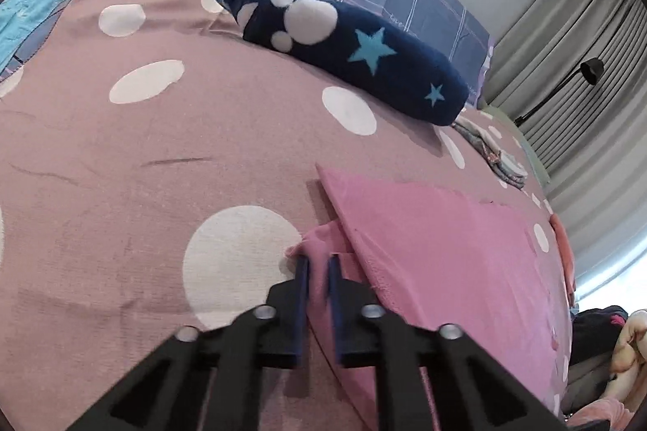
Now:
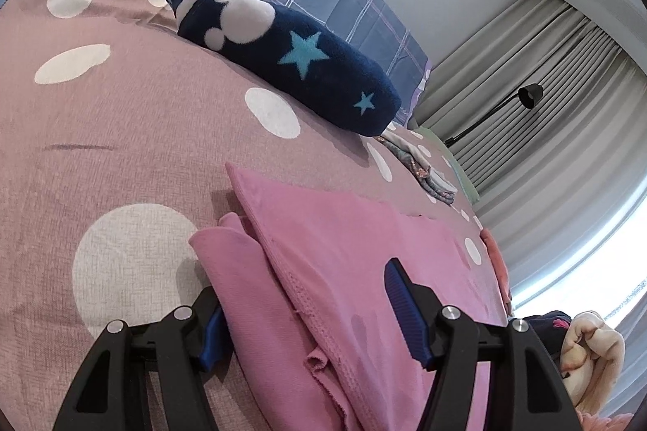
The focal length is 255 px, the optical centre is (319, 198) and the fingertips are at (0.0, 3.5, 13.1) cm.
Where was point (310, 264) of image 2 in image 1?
[388, 252]
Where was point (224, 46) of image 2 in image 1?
[293, 48]
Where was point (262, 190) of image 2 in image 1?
[348, 186]
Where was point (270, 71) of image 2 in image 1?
[341, 68]
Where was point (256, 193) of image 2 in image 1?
[343, 189]
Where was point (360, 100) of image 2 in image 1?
[430, 92]
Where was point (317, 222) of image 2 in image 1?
[398, 215]
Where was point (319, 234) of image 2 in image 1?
[401, 227]
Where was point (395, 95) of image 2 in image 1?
[462, 85]
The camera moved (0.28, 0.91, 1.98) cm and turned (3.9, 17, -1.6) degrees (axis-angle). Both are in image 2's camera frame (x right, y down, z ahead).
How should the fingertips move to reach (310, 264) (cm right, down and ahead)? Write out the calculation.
Match in image 1: (388, 252)
Lens distortion: small
With the camera's turn undone = (388, 252) rotated by (-3.9, -17, 1.6) degrees = (309, 269)
Disparity in y = 269 - 264 = 5 px, too small to triangulate
Estimated depth ≈ 11.8 cm
Right of the camera = (x - centre x) * depth / focal length = (310 - 319) * 11.8 / 255 = -0.4 cm
Down from the camera = (y - centre y) * depth / focal length = (264 - 198) * 11.8 / 255 = 3.1 cm
From the fingertips = (right, down, depth) - fingertips = (-0.4, 3.1, 11.8) - (0.0, 3.5, 13.1) = (-0.4, -0.4, -1.3) cm
Between the fingers? yes
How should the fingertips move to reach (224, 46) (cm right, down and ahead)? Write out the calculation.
Match in image 1: (293, 48)
Lens distortion: too large to triangulate
Estimated depth ≈ 23.8 cm
Right of the camera ≈ -10.7 cm
Down from the camera ≈ -17.2 cm
From the fingertips = (right, down, depth) - fingertips = (-10.7, -17.2, 23.8) - (0.0, 3.5, 13.1) = (-10.7, -20.7, 10.7) cm
Between the fingers? no
